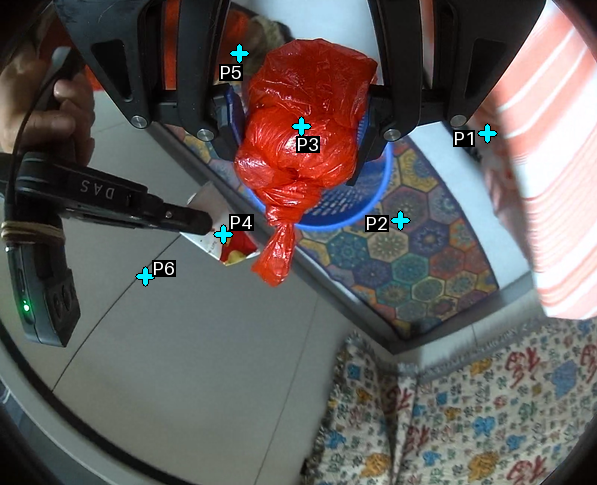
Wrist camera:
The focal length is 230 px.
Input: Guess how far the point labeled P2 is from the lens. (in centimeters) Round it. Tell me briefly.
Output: It's 60 centimeters away.
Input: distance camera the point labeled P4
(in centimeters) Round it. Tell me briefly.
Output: The point labeled P4 sits about 18 centimeters away.
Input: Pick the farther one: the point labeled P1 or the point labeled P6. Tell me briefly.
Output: It would be the point labeled P6.
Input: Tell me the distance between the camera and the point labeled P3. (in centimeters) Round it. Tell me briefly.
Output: Its depth is about 8 centimeters.
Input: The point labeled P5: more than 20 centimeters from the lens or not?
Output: yep
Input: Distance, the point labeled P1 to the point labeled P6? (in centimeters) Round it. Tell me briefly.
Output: I get 60 centimeters.
